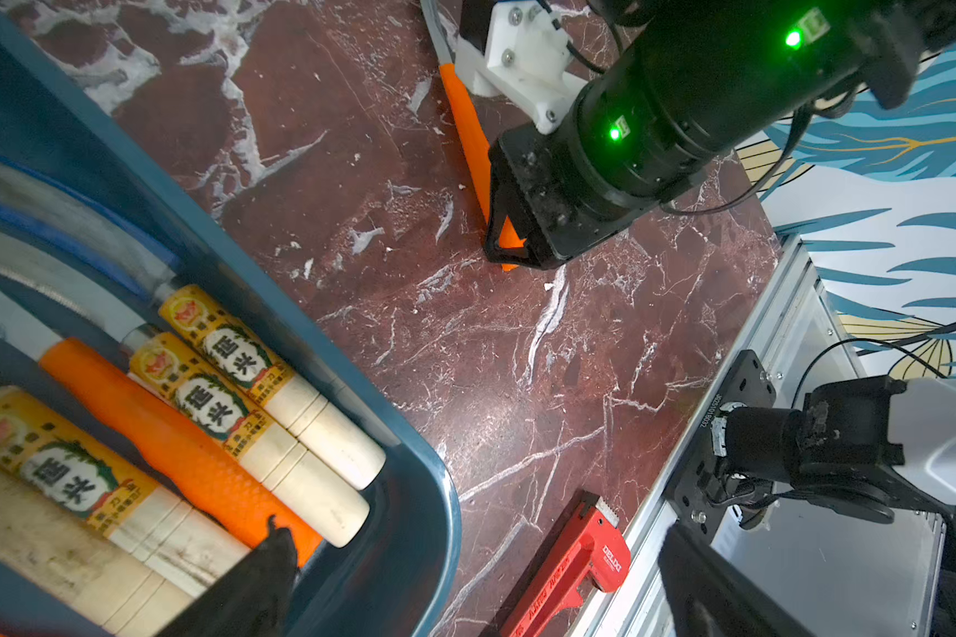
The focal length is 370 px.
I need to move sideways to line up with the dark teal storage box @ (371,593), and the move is 55 mm to the left.
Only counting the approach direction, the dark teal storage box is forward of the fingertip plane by 51 mm.
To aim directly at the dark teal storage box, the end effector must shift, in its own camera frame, down.
